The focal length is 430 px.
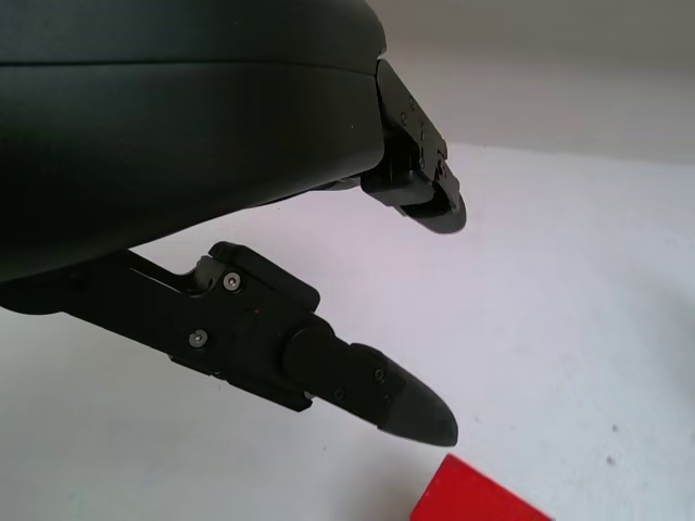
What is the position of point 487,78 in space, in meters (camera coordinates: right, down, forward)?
(0.145, -0.184, 0.438)

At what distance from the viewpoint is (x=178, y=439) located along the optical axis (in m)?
0.23

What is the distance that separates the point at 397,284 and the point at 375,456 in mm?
123

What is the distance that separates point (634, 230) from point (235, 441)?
1.152 feet

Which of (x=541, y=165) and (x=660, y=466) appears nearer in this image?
(x=660, y=466)

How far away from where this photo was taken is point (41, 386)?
24.7cm

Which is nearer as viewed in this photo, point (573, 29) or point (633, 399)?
point (633, 399)

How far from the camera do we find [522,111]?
0.45 metres

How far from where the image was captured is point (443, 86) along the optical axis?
0.45m

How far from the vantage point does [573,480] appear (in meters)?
0.22

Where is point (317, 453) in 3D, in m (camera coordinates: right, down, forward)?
(-0.015, 0.102, 0.220)

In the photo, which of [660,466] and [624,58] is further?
[624,58]

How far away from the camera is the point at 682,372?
0.886 feet

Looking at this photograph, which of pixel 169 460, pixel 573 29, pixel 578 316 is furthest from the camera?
pixel 573 29

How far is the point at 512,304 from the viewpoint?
0.999ft

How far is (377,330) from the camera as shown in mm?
283

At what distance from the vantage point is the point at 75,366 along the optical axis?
0.26 m

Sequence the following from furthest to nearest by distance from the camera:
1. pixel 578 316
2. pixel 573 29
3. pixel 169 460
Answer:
pixel 573 29 > pixel 578 316 > pixel 169 460

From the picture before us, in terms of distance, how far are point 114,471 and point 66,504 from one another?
0.02m

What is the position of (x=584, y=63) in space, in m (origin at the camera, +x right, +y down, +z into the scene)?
(0.239, -0.194, 0.423)

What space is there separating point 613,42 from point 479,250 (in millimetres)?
263

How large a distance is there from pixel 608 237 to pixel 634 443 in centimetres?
17.5

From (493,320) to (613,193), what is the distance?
20.0 centimetres
